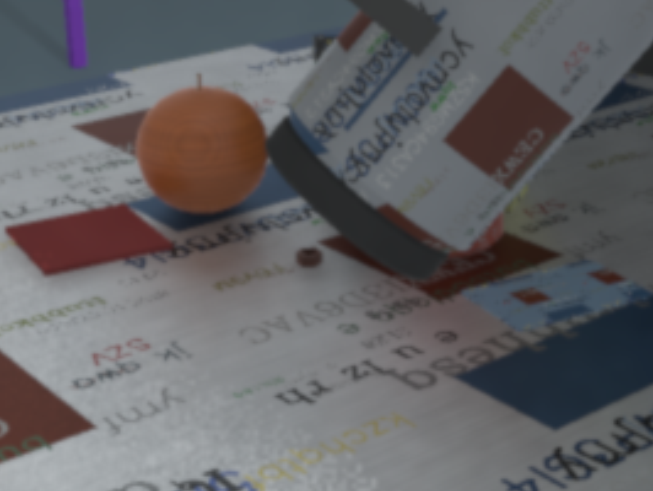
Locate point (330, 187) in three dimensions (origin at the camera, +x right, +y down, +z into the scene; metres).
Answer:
(0.001, -0.020, 0.467)

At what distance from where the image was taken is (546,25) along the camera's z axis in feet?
1.462

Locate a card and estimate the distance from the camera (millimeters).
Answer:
[556, 295], 705 millimeters

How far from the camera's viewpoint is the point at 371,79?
46.1 centimetres

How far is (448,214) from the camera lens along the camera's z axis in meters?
0.469

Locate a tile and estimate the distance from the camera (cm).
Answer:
(87,239), 77.8 cm

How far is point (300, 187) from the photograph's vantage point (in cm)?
47.1

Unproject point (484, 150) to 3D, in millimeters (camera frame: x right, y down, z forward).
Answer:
(54, -32, 460)

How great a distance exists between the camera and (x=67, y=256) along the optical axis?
2.476 feet

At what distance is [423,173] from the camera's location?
18.07 inches

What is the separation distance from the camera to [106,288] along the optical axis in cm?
72.3

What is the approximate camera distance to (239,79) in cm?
110.6

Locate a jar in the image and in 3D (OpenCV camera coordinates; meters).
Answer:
(492, 67), at (0.055, -0.059, 0.449)
